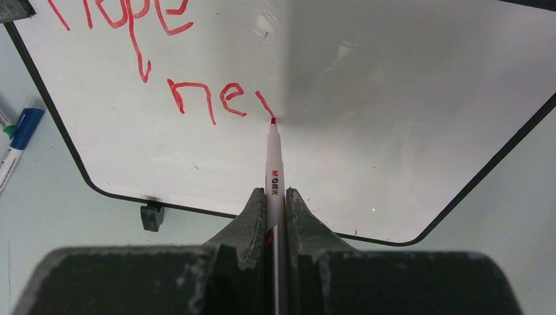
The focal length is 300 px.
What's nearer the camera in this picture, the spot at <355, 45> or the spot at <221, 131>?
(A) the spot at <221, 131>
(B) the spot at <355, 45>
B
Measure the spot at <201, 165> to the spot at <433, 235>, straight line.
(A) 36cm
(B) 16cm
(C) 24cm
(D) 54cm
C
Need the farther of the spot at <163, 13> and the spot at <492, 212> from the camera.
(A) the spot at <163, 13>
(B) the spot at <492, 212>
B
